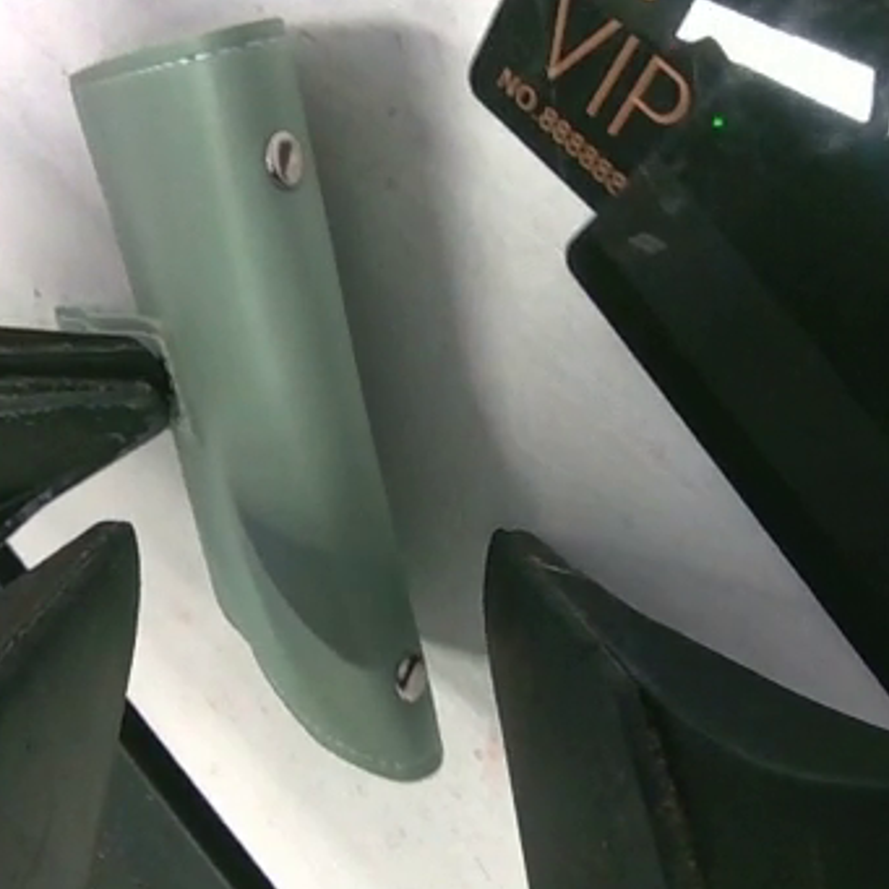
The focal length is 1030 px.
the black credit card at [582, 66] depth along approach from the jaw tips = 0.019 m
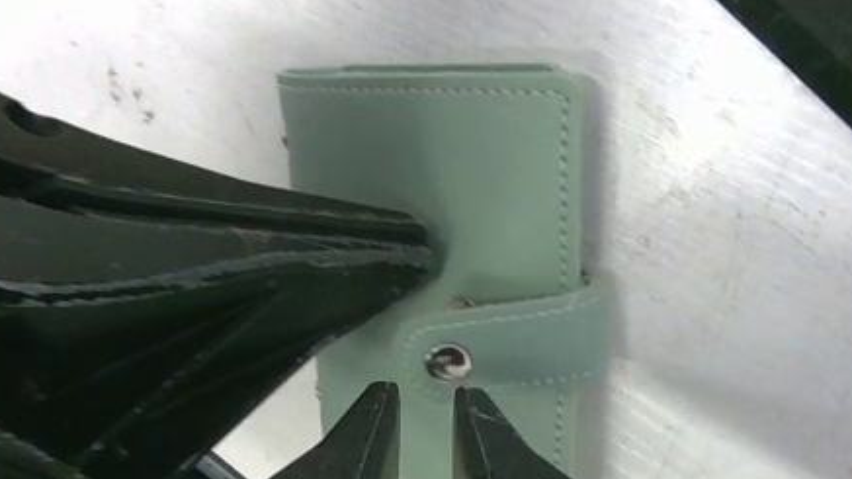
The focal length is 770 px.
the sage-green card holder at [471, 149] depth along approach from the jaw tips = 0.045 m
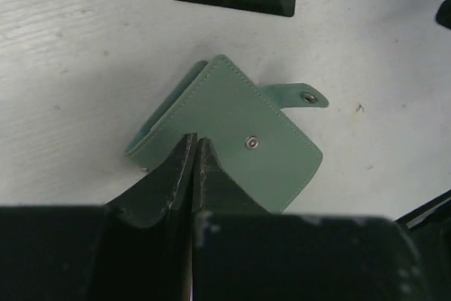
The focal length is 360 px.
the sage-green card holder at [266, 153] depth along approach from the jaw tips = 0.033 m
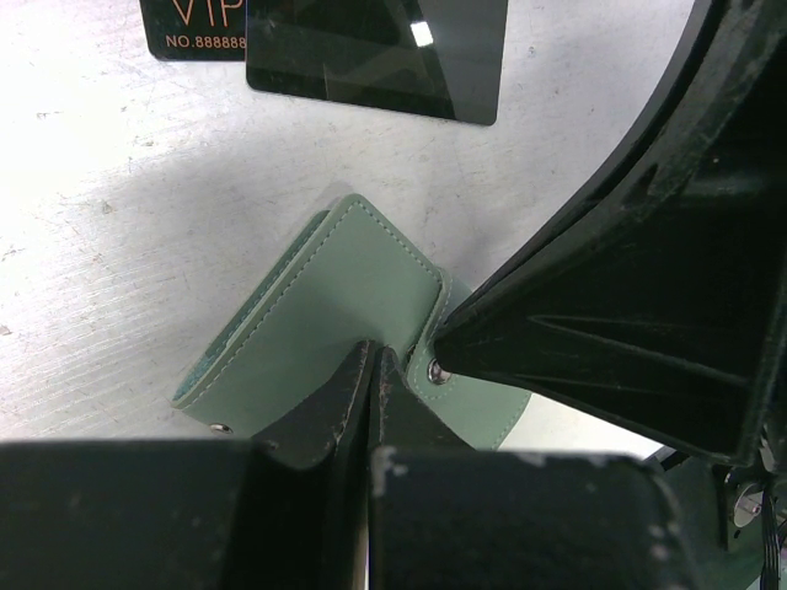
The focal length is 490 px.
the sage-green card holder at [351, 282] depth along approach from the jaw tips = 0.015 m
